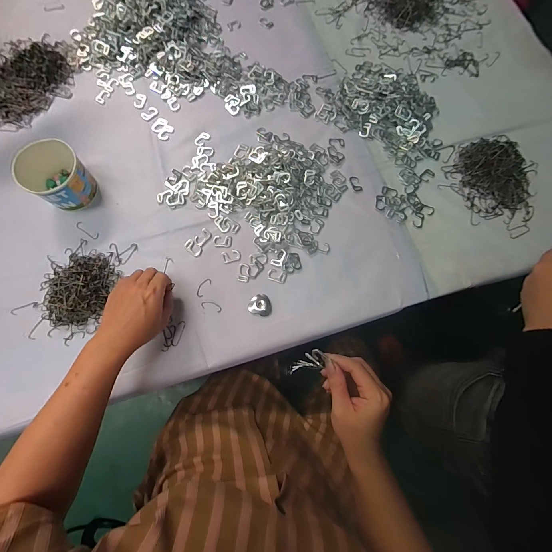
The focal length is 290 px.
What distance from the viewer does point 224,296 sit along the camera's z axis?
0.479m

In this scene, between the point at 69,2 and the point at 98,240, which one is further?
the point at 69,2

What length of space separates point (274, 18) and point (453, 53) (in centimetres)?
38.3

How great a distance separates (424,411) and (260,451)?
30.2 cm

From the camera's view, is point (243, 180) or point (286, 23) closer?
point (243, 180)

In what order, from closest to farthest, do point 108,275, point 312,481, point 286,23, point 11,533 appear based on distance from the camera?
point 11,533, point 312,481, point 108,275, point 286,23

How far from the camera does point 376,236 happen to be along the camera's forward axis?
1.649ft

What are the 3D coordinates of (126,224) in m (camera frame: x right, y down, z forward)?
(-0.258, -0.089, 0.508)

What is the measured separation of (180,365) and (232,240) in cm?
21.6

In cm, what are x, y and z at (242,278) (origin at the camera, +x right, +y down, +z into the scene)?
(-5.6, 0.5, 48.6)

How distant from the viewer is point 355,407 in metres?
0.322

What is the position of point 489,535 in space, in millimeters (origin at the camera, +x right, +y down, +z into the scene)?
(273, 332, 377)

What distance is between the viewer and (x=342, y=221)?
1.689 ft

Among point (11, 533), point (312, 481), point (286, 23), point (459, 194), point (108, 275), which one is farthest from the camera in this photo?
point (286, 23)

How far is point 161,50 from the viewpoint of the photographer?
0.583 m

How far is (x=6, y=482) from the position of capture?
29.4 centimetres

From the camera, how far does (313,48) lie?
61.5cm

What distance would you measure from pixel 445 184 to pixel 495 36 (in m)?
0.388

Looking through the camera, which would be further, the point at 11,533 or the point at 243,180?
the point at 243,180

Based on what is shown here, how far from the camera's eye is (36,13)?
2.034ft

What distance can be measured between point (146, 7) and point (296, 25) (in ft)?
0.998

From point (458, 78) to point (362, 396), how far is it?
2.167 feet

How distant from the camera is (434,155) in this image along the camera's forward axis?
54.8 centimetres
